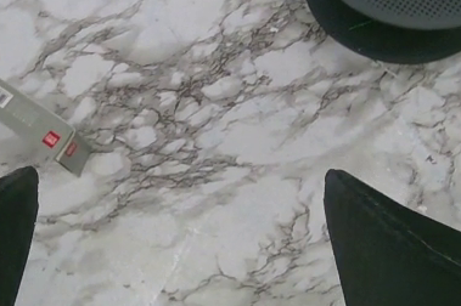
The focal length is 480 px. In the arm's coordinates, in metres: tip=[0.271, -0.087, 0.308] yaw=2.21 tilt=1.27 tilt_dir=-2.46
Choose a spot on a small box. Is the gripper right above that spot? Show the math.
Small box: pixel (45, 131)
Going straight down, the gripper lands at: (232, 270)
Error right in the picture ~ -0.161 m
Error up in the picture ~ 0.114 m
Picture right, in the arm's axes = (cos(yaw), sin(yaw)) = (cos(2.21), sin(2.21)) = (-0.597, 0.803)
Picture up, in the arm's axes = (-sin(yaw), cos(yaw)) = (-0.803, -0.597)
Move = error right * picture right + error up * picture up = -0.161 * (-0.597, 0.803) + 0.114 * (-0.803, -0.597) = (0.005, -0.197) m
Target = tip + move = (0.271, -0.087) + (0.005, -0.197) = (0.276, -0.284) m
Length of the move = sqrt(0.005**2 + (-0.197)**2) = 0.197 m
Lined up (within 0.02 m)? 0.197 >= 0.02, so no
